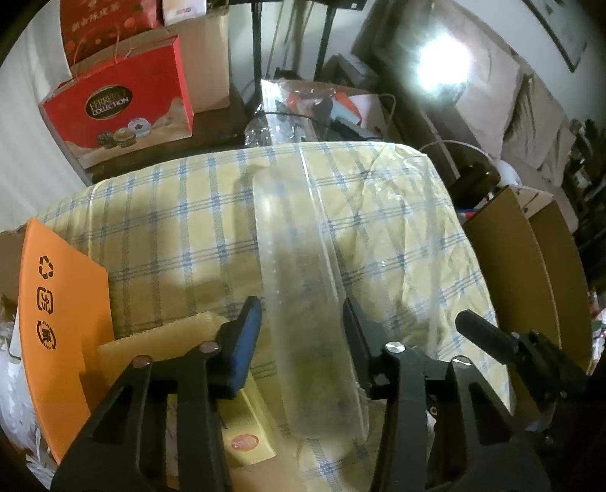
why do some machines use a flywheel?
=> It stores rotational energy and smooths out changes in speed.
how far away is the desk at (171, 235) from the camera in this shot
Tell me briefly.
=> Depth: 172 millimeters.
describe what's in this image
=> Black gripper fingers are around a long translucent plastic item over a table with a plaid cloth, with boxes, bags and a bright lamp around it.
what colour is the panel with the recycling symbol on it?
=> Orange
What distance is there between the desk at (171, 235) and pixel (292, 158)? Tell me briefly.
=> Just about 136 millimeters.
Camera-to-pixel (280, 439) range? Tell me briefly.
=> 120 millimeters or so.
Pixel (333, 52) and pixel (275, 429): which is further from the camera? Tell me briefly.
=> Probably pixel (333, 52).
